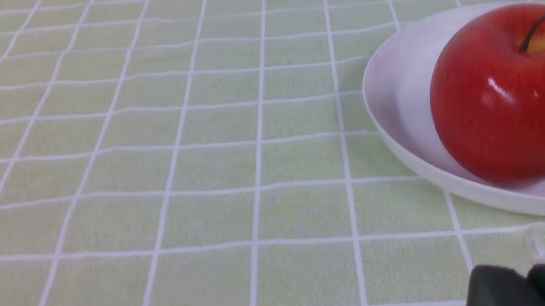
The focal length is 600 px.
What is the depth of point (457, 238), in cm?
28.4
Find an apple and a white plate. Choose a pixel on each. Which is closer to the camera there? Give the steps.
Apple: at (520, 80), depth: about 25.2 cm
White plate: at (400, 69), depth: about 37.9 cm
Compare the depths: 25.2 < 37.9
Closer to the camera: apple
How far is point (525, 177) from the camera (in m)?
0.28
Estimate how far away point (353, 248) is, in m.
0.28
